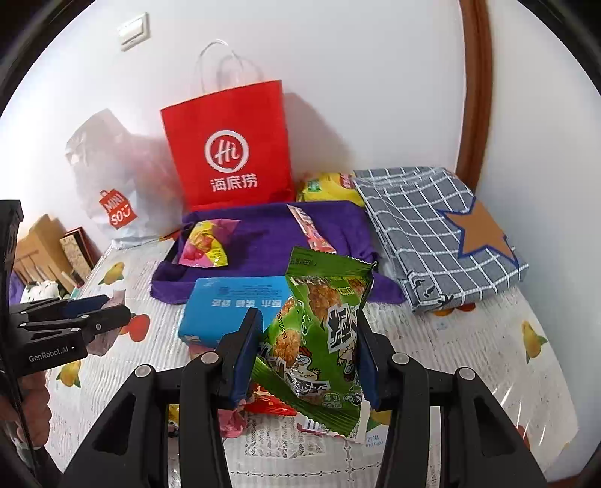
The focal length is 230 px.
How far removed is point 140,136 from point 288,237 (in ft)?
1.512

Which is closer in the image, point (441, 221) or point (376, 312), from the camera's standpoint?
point (376, 312)

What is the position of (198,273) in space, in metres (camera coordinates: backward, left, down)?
(-0.357, 0.175, 0.030)

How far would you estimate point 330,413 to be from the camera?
3.53 inches

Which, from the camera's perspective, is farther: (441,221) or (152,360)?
(441,221)

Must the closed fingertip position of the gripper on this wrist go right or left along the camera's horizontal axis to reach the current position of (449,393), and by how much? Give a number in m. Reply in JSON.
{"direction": "right", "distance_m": 0.049}

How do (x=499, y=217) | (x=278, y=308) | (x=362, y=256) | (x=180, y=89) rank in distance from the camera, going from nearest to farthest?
(x=278, y=308), (x=362, y=256), (x=180, y=89), (x=499, y=217)

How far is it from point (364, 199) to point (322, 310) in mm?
335

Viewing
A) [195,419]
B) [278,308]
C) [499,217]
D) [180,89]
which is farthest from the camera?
[499,217]

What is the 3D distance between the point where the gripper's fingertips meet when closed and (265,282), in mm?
138

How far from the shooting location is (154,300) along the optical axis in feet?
1.059

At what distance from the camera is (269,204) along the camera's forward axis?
0.441 meters

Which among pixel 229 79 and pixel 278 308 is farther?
pixel 229 79

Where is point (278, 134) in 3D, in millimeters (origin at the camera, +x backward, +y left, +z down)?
(-357, 45, -206)

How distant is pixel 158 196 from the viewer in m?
0.402

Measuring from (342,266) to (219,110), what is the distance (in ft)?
1.208

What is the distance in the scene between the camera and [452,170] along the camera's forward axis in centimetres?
52.5

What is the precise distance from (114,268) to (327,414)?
52.5cm

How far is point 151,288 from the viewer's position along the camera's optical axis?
1.067 ft

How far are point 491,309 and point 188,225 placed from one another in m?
0.545

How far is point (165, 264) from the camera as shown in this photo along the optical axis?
0.334 metres

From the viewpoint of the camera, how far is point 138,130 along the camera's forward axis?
399 millimetres

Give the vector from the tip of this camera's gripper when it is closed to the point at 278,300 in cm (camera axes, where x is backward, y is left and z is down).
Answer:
(-10.9, 2.8, 1.0)

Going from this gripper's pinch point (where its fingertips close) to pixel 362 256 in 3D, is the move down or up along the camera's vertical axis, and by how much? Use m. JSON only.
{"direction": "up", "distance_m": 0.035}

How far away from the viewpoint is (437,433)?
155 mm

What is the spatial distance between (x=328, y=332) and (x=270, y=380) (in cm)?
3.8

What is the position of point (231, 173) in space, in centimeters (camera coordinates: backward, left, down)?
(-40.5, 13.8, -15.4)
